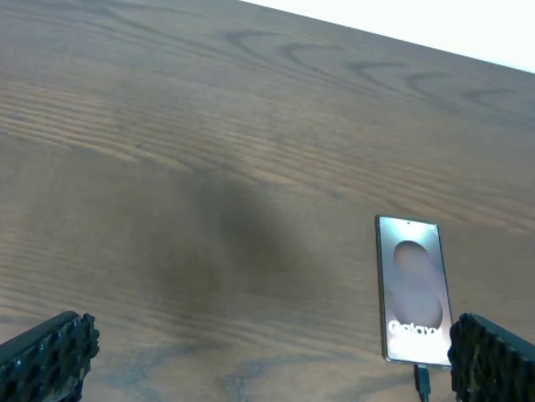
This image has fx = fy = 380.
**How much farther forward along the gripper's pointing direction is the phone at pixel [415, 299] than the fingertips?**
9.7 inches

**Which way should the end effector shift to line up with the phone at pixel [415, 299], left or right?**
right

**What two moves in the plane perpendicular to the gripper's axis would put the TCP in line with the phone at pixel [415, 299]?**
5.9 inches right, 7.9 inches down

